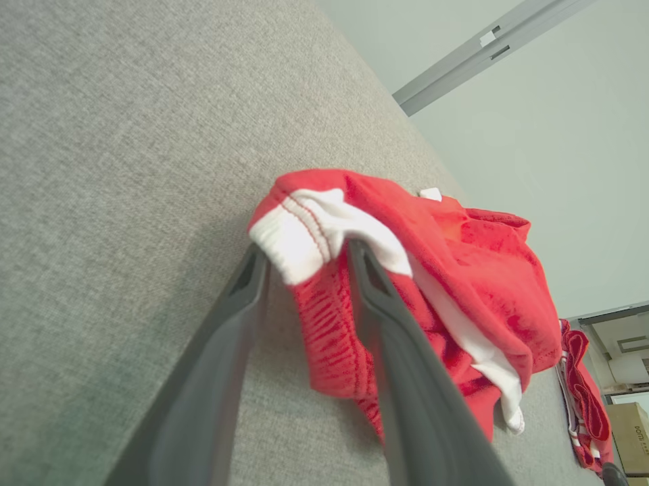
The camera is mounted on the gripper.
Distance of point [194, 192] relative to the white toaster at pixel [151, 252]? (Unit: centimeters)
not in the image

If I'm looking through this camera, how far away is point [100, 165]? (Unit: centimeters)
approx. 9.9 cm

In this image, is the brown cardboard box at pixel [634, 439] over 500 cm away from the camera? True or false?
false

